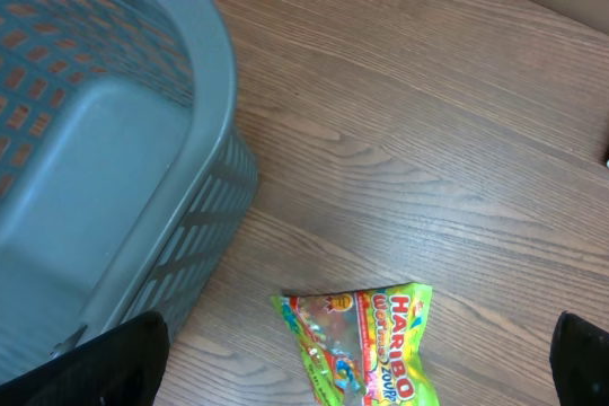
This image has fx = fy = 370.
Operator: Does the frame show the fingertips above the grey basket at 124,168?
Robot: No.
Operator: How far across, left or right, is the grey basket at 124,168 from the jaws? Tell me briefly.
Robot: Looks like 10.9 inches left.
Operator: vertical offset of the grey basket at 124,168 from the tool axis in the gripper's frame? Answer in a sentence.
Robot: Shift 3.1 inches down.
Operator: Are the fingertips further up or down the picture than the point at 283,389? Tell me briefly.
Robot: In the picture, the fingertips appear further up.
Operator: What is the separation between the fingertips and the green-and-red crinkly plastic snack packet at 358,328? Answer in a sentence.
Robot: That's about 12.1 inches.
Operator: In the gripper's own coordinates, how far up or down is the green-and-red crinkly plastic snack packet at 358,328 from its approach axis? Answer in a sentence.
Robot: You'd move 8.5 inches down.
